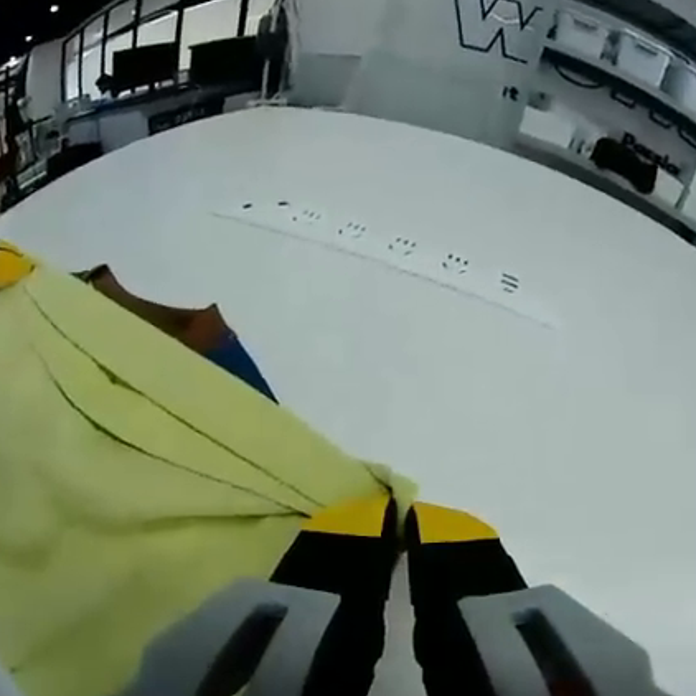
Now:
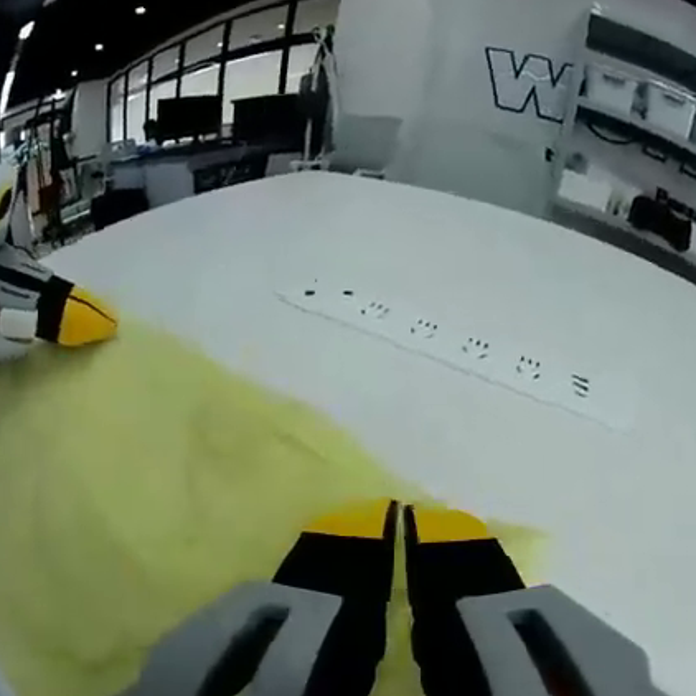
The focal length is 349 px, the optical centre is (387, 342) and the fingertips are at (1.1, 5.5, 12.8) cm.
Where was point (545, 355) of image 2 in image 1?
[475, 255]
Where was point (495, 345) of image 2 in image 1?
[423, 244]
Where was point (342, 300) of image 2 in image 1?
[276, 211]
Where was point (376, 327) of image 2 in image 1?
[308, 232]
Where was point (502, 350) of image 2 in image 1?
[430, 248]
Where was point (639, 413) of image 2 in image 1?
[575, 317]
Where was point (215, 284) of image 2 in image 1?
[159, 208]
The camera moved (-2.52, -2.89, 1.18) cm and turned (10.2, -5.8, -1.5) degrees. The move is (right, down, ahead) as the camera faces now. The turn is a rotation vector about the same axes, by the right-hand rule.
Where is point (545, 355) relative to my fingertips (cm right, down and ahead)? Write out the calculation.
In image 1: (475, 255)
Lens distortion: too large to triangulate
Depth ≈ 25.3 cm
Right of the camera ≈ 12.3 cm
Down from the camera ≈ 1.0 cm
Offset = (right, down, depth) - fingertips = (12.3, 1.0, 25.3) - (1.1, 5.5, 12.8) = (11.2, -4.5, 12.5) cm
Would the fingertips close on that exact spot? no
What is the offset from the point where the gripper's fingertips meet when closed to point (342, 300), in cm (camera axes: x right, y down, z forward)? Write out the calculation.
In image 1: (276, 211)
Lens distortion: too large to triangulate
Depth ≈ 28.6 cm
Right of the camera = (x - centre x) * depth / focal length = (342 - 387) * 28.6 / 349 = -3.7 cm
Down from the camera = (y - centre y) * depth / focal length = (300 - 342) * 28.6 / 349 = -3.4 cm
Offset = (right, down, depth) - fingertips = (-3.7, -3.4, 28.6) - (1.1, 5.5, 12.8) = (-4.8, -8.9, 15.8) cm
Would the fingertips close on that exact spot? no
